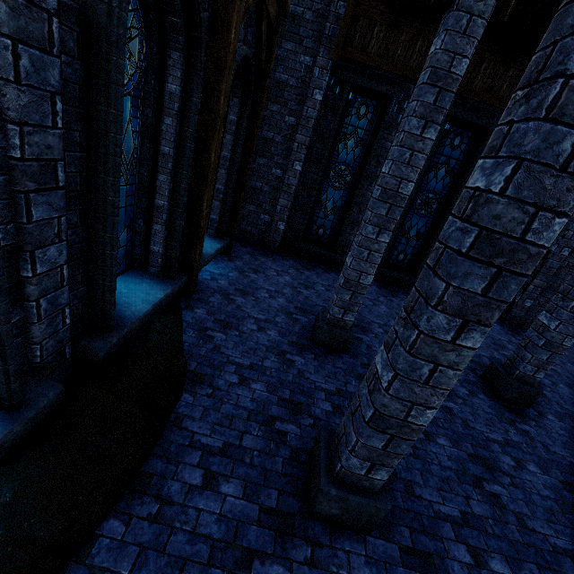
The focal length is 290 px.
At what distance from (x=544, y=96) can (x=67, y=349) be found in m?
4.58

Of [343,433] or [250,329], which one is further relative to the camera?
[250,329]

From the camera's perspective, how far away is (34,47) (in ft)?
6.43

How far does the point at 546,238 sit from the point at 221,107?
4.63m

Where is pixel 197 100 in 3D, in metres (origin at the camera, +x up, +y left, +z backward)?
(2.63, 1.26, -4.04)

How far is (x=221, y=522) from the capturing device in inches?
108

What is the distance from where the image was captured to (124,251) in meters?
4.61

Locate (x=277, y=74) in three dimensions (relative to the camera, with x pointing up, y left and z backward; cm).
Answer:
(600, 27, -812)

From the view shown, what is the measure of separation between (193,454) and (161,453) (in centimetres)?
33

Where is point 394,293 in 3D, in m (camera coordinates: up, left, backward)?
(-0.23, -3.70, -9.91)

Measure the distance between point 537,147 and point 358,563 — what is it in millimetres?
3684

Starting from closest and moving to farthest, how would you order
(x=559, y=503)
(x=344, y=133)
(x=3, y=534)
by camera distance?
(x=3, y=534), (x=559, y=503), (x=344, y=133)

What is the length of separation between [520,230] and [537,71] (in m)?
0.92

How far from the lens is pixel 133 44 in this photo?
346 centimetres

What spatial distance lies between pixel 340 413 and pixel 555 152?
392 centimetres

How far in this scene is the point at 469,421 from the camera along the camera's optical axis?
16.6 ft

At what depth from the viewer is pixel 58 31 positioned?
2.15 meters

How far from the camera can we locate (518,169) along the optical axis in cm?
165

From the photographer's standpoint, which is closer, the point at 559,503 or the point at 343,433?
the point at 343,433

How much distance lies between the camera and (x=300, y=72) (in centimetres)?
805

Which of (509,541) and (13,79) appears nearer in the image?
(13,79)

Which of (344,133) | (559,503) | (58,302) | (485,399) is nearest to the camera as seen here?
(58,302)

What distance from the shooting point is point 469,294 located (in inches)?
76.9
